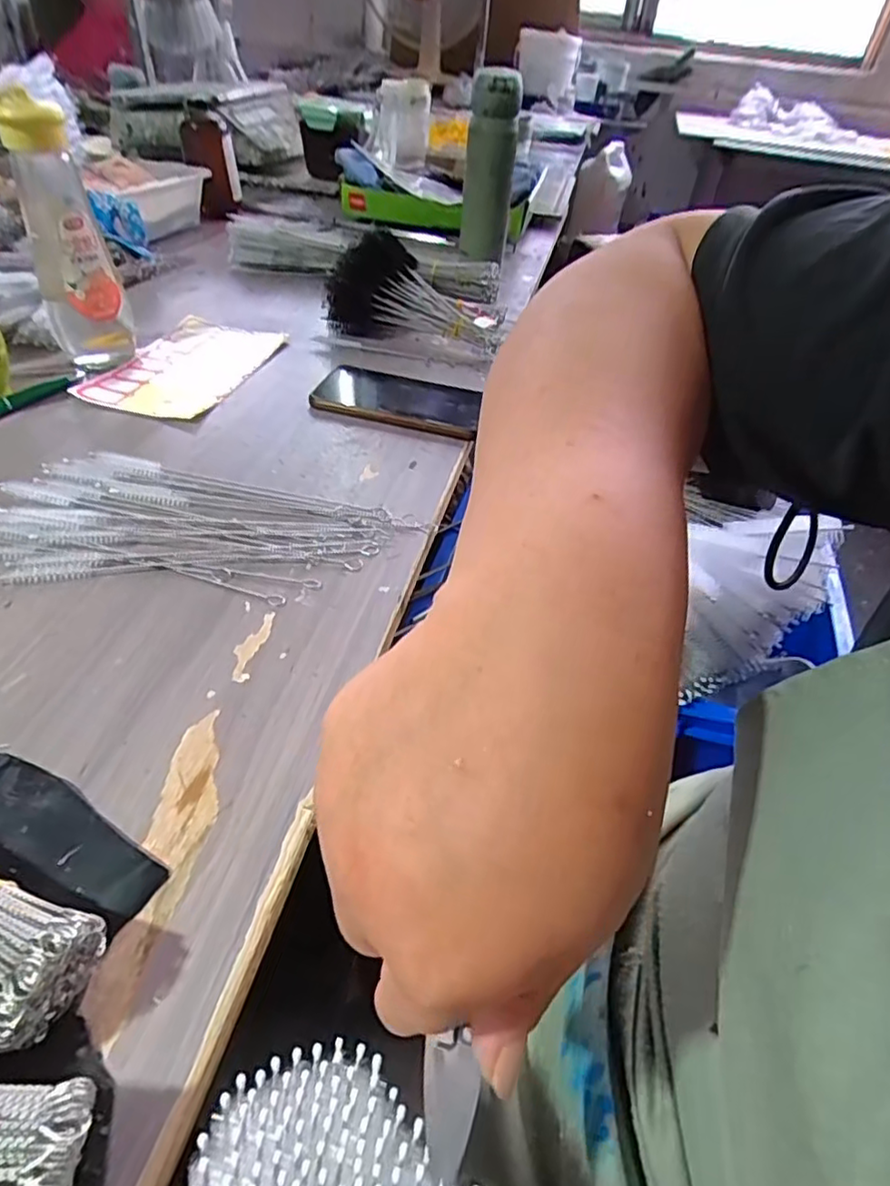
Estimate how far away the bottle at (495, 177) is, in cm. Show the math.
Endpoints: (499, 66), (477, 261)
Actual size ~ 25.4 cm
Size in pixels = sqrt((499 - 477)**2 + (261 - 66)**2) = 196 px
Focal length ~ 630 px
Depth = focal length * actual size / size in pixels = 630 * 25.4 / 196 = 81.6 cm
